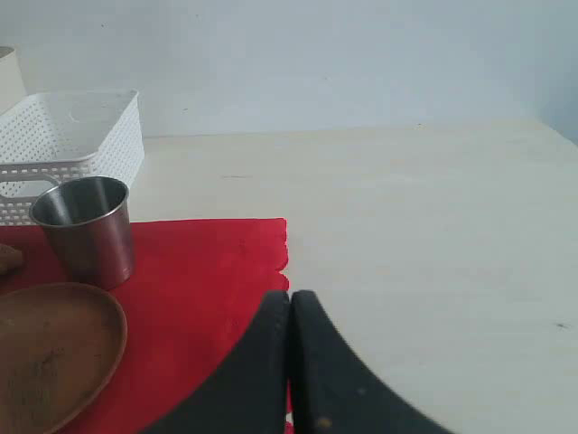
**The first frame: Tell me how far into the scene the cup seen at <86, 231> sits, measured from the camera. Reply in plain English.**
The cup seen at <86, 231> is at a depth of 0.351 meters.

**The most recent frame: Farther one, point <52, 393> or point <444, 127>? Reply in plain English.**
Looking at point <52, 393> and point <444, 127>, the one further back is point <444, 127>.

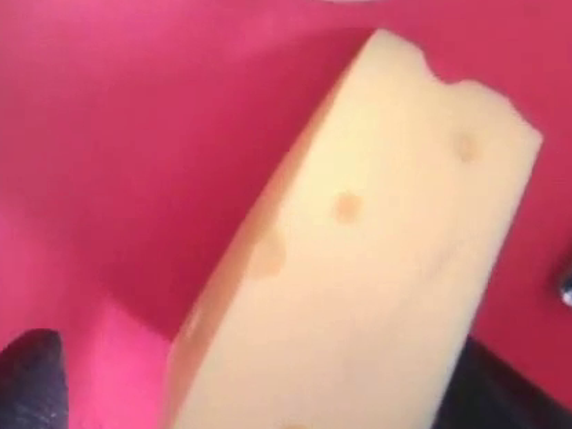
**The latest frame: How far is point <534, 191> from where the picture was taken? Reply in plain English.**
The distance from the camera to point <534, 191> is 0.119 meters.

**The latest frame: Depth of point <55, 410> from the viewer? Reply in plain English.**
The camera is separated from point <55, 410> by 0.104 meters.

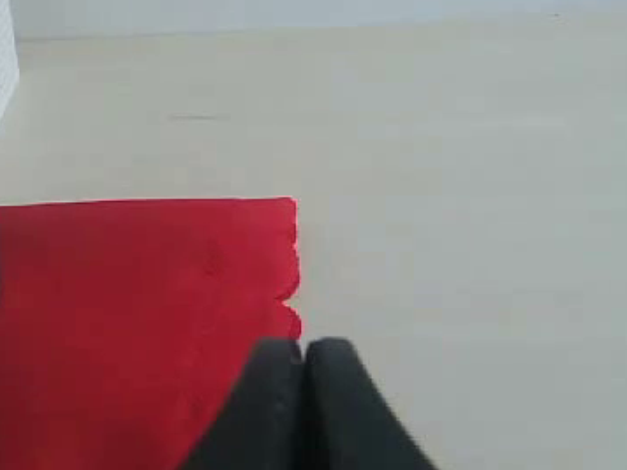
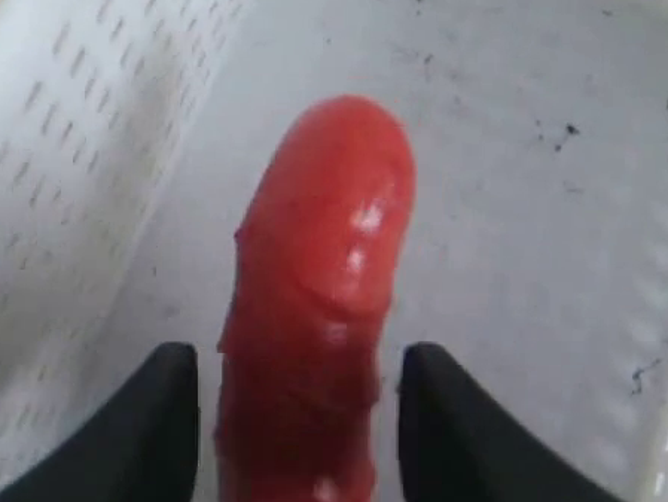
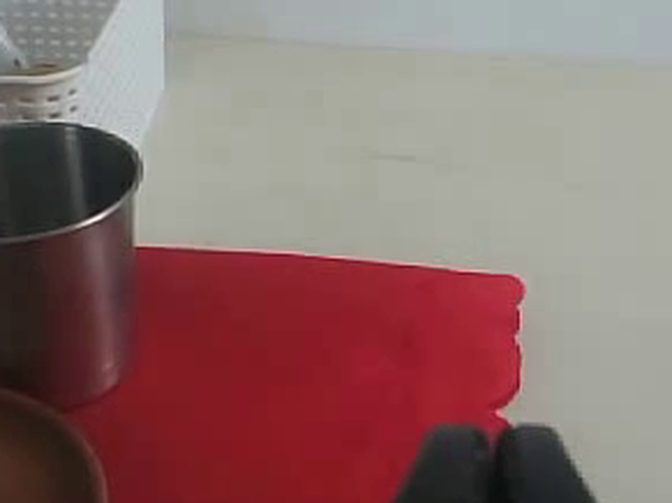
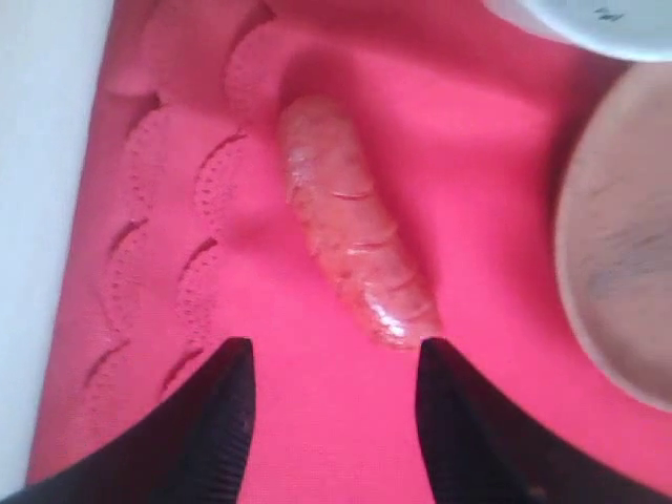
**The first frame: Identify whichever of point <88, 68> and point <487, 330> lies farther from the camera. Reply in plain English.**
Out of point <88, 68> and point <487, 330>, the one further from the camera is point <88, 68>.

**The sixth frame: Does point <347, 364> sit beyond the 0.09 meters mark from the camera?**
Yes

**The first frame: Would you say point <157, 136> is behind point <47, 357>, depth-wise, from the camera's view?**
Yes

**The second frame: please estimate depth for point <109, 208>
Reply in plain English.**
The estimated depth of point <109, 208> from the camera is 0.124 meters.

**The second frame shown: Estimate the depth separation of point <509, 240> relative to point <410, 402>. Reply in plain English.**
The camera's distance to point <509, 240> is greater than its distance to point <410, 402> by 0.029 meters.

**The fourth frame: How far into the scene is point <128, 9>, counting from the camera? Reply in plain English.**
Point <128, 9> is at a depth of 0.122 meters.

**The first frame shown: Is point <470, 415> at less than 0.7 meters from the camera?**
Yes

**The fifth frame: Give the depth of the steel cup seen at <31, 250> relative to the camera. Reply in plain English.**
The camera is separated from the steel cup seen at <31, 250> by 0.368 meters.

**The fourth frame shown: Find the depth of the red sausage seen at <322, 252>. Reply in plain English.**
The red sausage seen at <322, 252> has a depth from the camera of 0.099 meters.

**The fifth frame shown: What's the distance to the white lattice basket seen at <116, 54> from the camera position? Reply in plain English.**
The distance between the lens and the white lattice basket seen at <116, 54> is 0.515 meters.

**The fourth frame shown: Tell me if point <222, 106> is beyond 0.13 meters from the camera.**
Yes

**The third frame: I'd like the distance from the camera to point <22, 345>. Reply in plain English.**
Point <22, 345> has a depth from the camera of 0.388 meters.

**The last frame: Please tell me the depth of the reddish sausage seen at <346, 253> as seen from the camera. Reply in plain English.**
Relative to the camera, the reddish sausage seen at <346, 253> sits at a depth of 0.161 meters.

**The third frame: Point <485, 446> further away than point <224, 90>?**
No

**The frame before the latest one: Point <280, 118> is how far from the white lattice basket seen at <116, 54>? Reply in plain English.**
The real-world distance between the white lattice basket seen at <116, 54> and point <280, 118> is approximately 0.126 meters.

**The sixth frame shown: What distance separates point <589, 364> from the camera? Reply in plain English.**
Point <589, 364> has a depth from the camera of 0.209 meters.

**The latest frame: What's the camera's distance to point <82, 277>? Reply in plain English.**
Along the camera's viewing axis, point <82, 277> is 0.165 meters out.

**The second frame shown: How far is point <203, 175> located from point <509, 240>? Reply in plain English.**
The distance separating point <203, 175> and point <509, 240> is roughly 0.055 meters.

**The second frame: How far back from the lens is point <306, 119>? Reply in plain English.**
The distance between the camera and point <306, 119> comes out to 0.116 meters.

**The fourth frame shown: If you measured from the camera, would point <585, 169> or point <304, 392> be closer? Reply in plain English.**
In the comparison between point <585, 169> and point <304, 392>, the closer to the camera is point <304, 392>.

